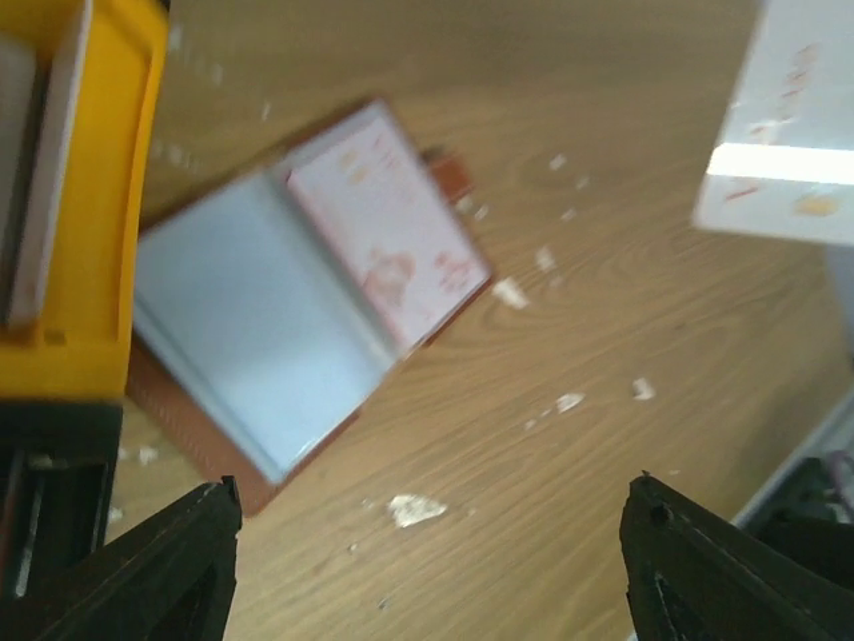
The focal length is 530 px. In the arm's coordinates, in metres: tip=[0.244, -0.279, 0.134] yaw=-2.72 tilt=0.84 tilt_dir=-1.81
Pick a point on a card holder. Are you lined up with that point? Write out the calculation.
Card holder: at (287, 314)
Spot straight below the gripper: (249, 469)
Gap right in the image ≈ 0.009 m
Gap up in the image ≈ 0.057 m
Image right, in the arm's axes = (cos(yaw), sin(yaw)) = (cos(-2.72), sin(-2.72)) = (-0.912, -0.409)
Image up, in the arm's axes = (-sin(yaw), cos(yaw)) = (0.409, -0.912)
Move = gap right · image right + gap up · image up = 0.009 · (-0.912, -0.409) + 0.057 · (0.409, -0.912) = (0.015, -0.056) m
Goal = tip + move = (0.244, -0.279) + (0.015, -0.056) = (0.259, -0.335) m
Length of the move = √(0.015² + (-0.056)²) = 0.058 m
Lined up (within 0.02 m)? 0.058 ≥ 0.02, so no
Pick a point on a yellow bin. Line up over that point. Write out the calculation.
Yellow bin: at (114, 200)
Spot straight below the gripper: (249, 469)
Gap right in the image ≈ -0.052 m
Gap up in the image ≈ 0.078 m
Image right, in the arm's axes = (cos(yaw), sin(yaw)) = (cos(-2.72), sin(-2.72)) = (-0.912, -0.409)
Image up, in the arm's axes = (-sin(yaw), cos(yaw)) = (0.409, -0.912)
Move = gap right · image right + gap up · image up = -0.052 · (-0.912, -0.409) + 0.078 · (0.409, -0.912) = (0.079, -0.050) m
Goal = tip + move = (0.244, -0.279) + (0.079, -0.050) = (0.323, -0.329) m
Length of the move = √(0.079² + (-0.050)²) = 0.093 m
Already lined up (within 0.02 m)? 0.093 ≥ 0.02, so no
